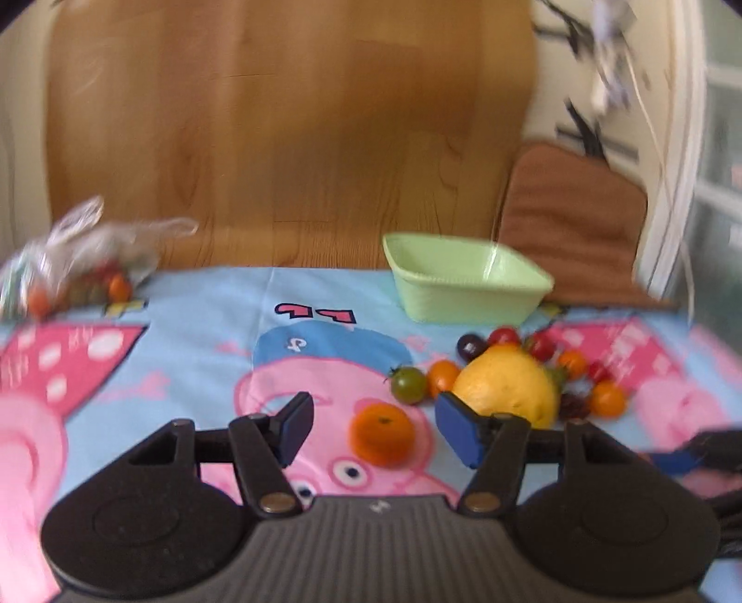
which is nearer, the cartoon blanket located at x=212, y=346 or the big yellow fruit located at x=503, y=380 The big yellow fruit.
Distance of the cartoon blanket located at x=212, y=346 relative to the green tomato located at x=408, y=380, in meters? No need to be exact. About 0.17 m.
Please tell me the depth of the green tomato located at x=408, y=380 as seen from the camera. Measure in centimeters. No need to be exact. About 23 cm.
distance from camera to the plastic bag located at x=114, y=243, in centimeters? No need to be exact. About 31 cm.
